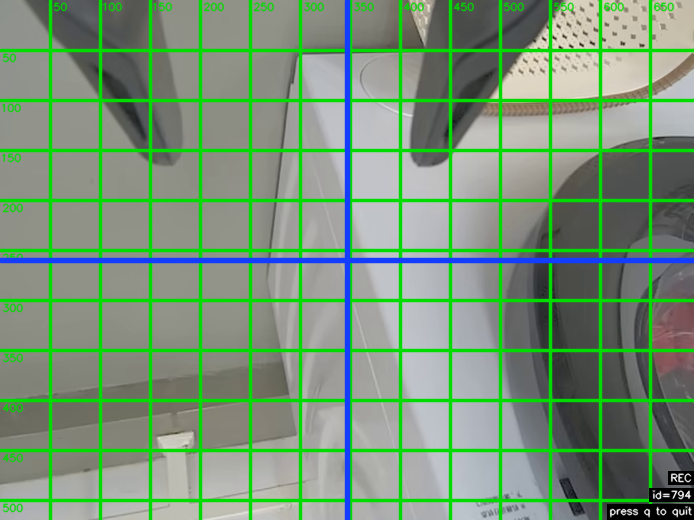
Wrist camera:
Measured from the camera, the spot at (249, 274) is 0.973 metres away.
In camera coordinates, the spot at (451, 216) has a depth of 0.490 metres.
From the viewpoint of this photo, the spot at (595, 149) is 0.575 metres away.
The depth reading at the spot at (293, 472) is 1.398 metres.
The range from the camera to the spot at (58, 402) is 1.150 metres.
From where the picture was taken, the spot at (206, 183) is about 0.762 metres away.
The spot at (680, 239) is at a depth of 0.493 metres.
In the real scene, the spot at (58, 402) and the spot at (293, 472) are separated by 0.549 metres, point to point.
